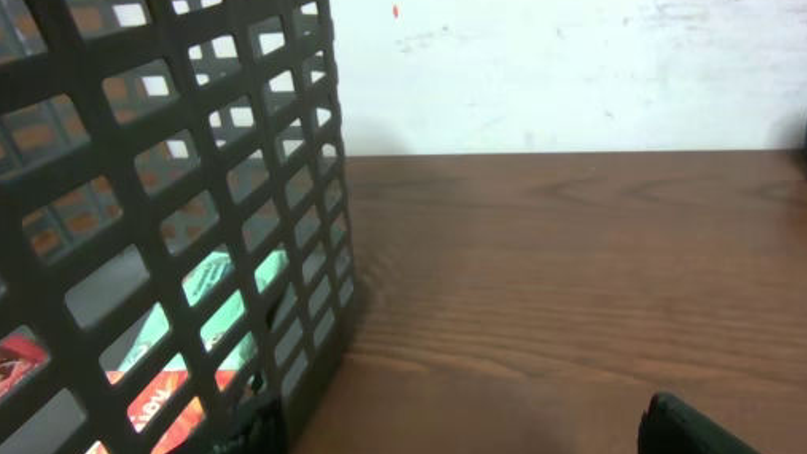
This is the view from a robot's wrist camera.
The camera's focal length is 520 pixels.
vertical error from the gripper axis to the grey basket at (198,142), wrist view	24 millimetres up
the grey basket at (198,142) forward offset from the jaw tips along the gripper's pointing direction	103 millimetres
the grey basket at (198,142) left/right of gripper	left
